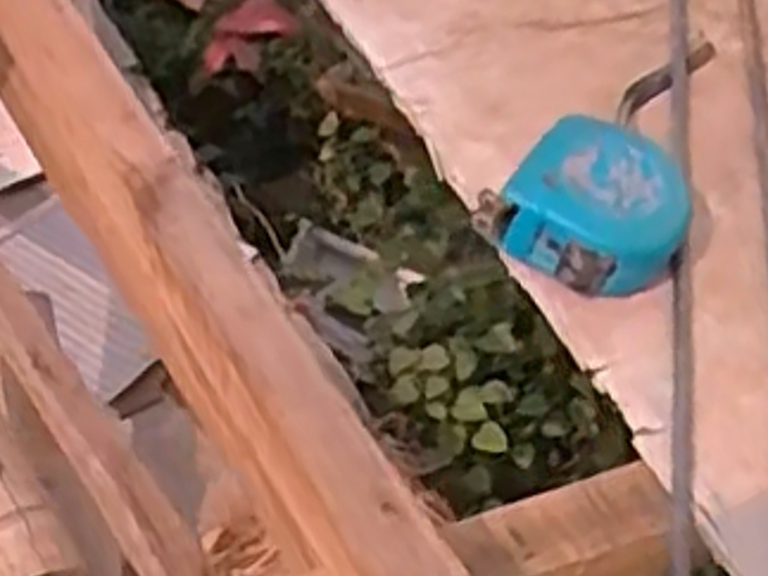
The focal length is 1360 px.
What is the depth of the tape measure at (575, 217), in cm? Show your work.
Edge pixels: (515, 167), (681, 250)
Real size ≈ 8.2 cm
Apparent size = √((681 − 515)² + (250 − 167)²) = 186 px
Depth = focal length × real size ÷ apparent size = 1360 × 8.2 ÷ 186 = 60.0 cm
